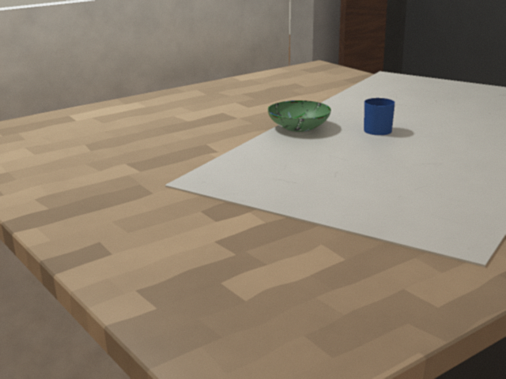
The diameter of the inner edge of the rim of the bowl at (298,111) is 8.9 centimeters.
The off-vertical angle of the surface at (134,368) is 0 deg.
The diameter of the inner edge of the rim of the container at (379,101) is 4.1 centimeters.
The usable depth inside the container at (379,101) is 4.0 centimeters.
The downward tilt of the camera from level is 23 deg.
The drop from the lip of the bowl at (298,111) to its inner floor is 2.2 centimeters.
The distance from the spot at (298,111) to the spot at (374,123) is 12.6 centimeters.
